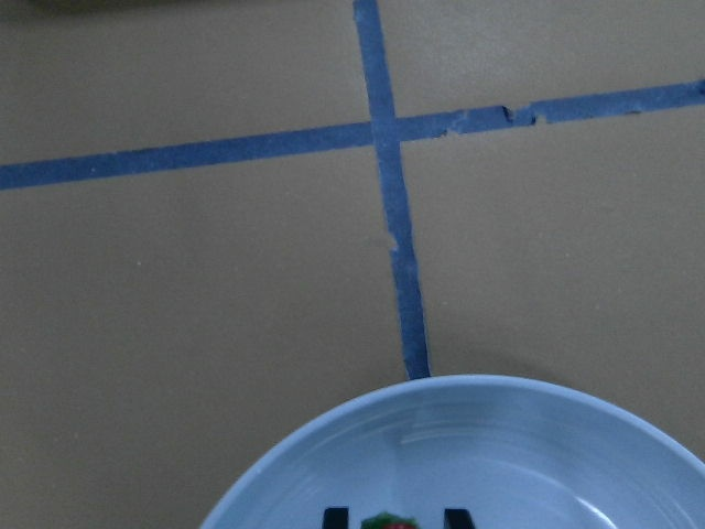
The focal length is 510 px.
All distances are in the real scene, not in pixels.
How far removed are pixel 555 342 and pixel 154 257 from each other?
14.9cm

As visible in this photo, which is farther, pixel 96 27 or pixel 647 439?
pixel 96 27

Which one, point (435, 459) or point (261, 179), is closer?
point (435, 459)

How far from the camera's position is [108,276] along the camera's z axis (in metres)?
0.187

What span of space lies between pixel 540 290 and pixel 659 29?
11.7 cm

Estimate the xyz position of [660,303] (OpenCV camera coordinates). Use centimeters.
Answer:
(11.1, 1.5, 18.4)

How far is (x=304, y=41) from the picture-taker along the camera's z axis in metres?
0.201

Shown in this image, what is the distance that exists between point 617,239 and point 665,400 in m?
0.059

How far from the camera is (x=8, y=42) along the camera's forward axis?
0.202m

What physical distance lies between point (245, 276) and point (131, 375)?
5.3 centimetres

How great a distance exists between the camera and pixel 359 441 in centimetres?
16.5

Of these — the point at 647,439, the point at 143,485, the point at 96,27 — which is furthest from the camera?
the point at 96,27

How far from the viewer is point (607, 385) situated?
0.590ft

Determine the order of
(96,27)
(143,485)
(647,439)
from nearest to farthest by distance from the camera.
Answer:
(647,439), (143,485), (96,27)

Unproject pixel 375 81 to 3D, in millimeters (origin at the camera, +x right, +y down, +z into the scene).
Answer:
(8, -71, 198)

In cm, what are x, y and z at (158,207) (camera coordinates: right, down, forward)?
(-7.3, -2.1, 19.1)

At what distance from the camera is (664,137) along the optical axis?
0.194m

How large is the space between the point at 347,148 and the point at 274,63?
0.045 metres

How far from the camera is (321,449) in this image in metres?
0.161

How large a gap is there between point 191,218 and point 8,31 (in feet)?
0.360

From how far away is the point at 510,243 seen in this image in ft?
0.616

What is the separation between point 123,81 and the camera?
0.199m

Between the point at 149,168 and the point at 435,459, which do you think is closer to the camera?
the point at 435,459
